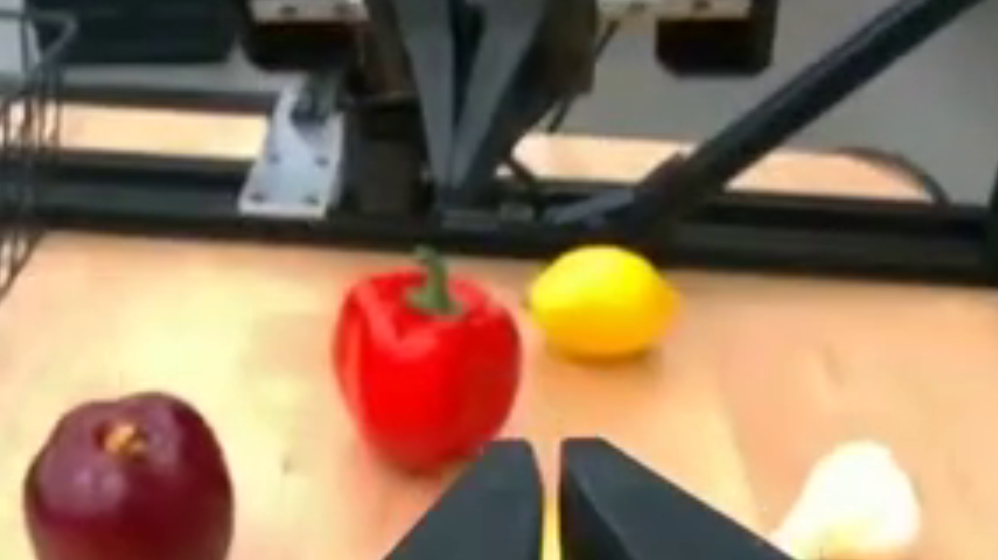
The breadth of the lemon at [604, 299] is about 72 mm.
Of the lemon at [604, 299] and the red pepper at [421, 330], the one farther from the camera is the lemon.
